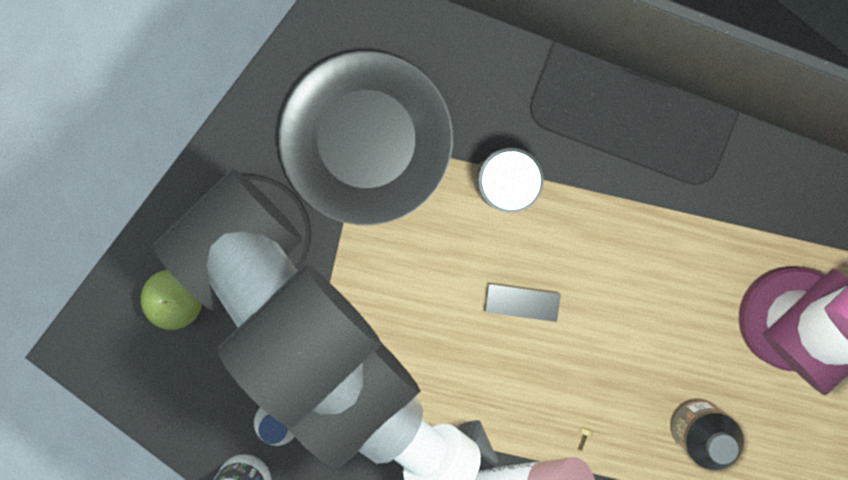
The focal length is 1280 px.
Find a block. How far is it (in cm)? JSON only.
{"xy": [522, 302], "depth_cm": 139.8}
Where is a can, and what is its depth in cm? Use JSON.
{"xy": [509, 180], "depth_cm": 130.5}
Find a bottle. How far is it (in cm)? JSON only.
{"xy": [706, 434], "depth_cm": 133.2}
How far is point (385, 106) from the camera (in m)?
1.419
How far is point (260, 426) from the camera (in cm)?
132.6
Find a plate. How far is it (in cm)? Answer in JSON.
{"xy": [365, 138], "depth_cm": 142.0}
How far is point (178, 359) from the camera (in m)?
1.438
